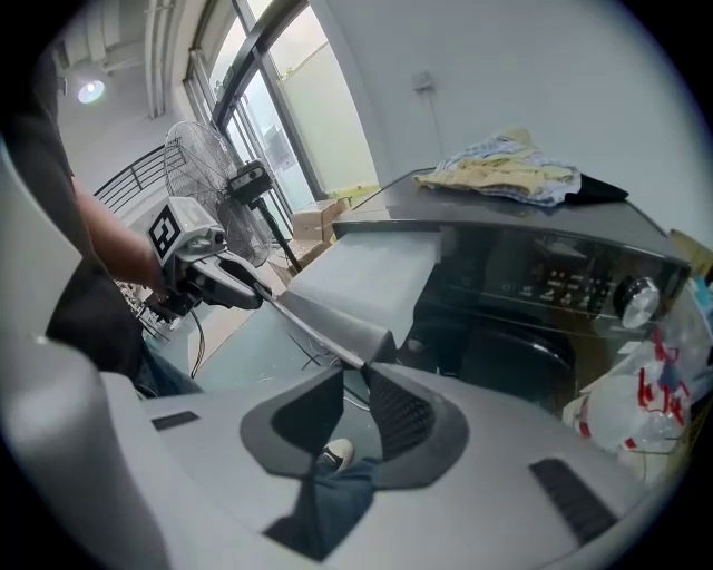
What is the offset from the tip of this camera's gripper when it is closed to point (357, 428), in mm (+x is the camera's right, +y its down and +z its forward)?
(16, 685, 587)

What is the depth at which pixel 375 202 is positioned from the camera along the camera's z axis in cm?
33.7

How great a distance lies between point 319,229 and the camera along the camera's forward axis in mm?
1311

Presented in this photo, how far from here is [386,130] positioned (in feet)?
2.295

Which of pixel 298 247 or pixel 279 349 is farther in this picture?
pixel 298 247

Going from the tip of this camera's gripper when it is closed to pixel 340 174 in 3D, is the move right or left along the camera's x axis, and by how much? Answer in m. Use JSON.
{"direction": "left", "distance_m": 0.136}

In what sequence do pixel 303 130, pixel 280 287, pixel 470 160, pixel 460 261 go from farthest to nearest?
pixel 280 287
pixel 303 130
pixel 470 160
pixel 460 261

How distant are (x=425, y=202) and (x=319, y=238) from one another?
118.4 centimetres

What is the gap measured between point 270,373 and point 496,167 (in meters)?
1.520

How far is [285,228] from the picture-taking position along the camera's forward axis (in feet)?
8.494

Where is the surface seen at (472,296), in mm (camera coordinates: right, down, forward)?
(166, 21, 210)

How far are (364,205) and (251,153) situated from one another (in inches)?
104.01

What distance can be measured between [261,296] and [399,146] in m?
0.961

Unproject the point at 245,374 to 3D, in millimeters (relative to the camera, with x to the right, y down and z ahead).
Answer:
(-894, 756, 1131)

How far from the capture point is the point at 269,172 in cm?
64.0

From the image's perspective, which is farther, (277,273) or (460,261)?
(277,273)

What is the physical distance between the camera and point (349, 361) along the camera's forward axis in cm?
11.5

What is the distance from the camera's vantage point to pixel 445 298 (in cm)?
24.4

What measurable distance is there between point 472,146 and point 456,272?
30.6 cm

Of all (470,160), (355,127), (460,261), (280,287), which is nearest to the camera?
(460,261)

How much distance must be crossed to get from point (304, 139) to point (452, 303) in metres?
1.934

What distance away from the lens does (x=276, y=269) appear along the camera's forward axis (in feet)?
4.513

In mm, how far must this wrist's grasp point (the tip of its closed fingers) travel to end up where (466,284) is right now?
193

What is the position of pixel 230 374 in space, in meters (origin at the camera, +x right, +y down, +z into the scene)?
(-1.102, 0.815, 1.170)

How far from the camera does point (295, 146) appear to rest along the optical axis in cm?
138.5

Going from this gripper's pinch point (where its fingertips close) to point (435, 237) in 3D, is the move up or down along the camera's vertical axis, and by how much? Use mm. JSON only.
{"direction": "up", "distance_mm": 110}
